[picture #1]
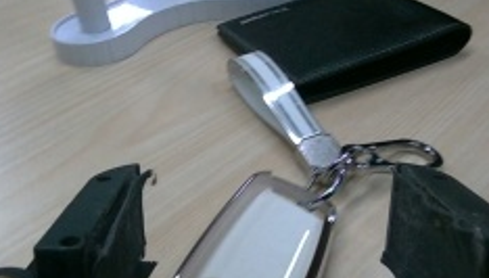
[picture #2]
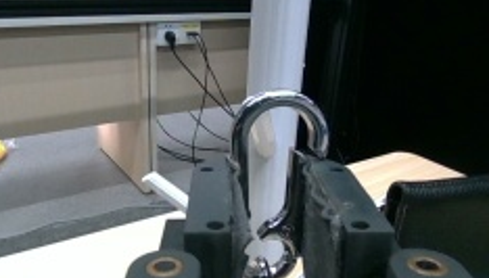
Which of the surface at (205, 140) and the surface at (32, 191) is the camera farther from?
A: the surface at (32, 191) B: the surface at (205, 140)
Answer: B
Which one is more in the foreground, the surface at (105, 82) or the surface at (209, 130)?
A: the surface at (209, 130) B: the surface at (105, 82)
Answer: B
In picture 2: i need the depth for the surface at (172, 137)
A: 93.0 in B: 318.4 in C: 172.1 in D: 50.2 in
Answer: A
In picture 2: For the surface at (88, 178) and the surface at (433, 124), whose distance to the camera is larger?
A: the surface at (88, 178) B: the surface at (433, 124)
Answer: A
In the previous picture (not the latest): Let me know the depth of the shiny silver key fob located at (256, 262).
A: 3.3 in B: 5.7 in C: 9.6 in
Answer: B
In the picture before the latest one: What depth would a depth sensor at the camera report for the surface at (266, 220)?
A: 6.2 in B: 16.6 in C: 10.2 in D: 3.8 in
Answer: A
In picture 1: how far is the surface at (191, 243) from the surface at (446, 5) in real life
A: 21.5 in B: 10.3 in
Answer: B
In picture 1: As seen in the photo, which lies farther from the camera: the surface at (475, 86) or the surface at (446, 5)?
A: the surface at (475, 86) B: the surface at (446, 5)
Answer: B
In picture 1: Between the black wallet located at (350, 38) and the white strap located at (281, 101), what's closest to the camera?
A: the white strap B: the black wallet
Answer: A
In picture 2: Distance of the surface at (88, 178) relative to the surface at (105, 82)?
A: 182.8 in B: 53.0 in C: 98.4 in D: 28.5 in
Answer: D
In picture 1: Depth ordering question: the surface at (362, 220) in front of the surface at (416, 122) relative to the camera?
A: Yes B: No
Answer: A
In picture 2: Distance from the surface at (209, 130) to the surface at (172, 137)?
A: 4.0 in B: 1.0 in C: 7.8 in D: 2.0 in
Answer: C
